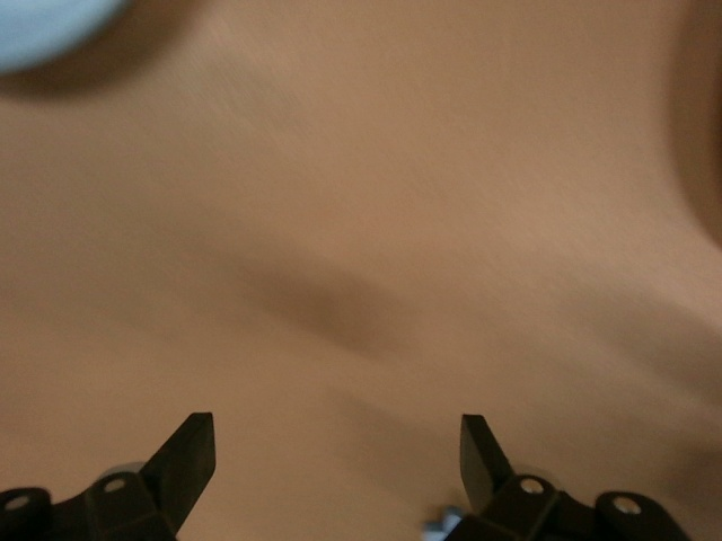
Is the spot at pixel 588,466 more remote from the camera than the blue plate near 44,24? Yes.
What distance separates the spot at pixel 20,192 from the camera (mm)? It's about 211mm away.
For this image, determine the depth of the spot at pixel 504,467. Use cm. The camera is 11.7cm from the spot at pixel 504,467.
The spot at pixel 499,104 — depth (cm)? Roughly 19.4cm from the viewpoint.
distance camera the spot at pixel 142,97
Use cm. Approximately 19.9cm.
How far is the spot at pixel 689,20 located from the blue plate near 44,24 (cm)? Estimated: 26.5cm.
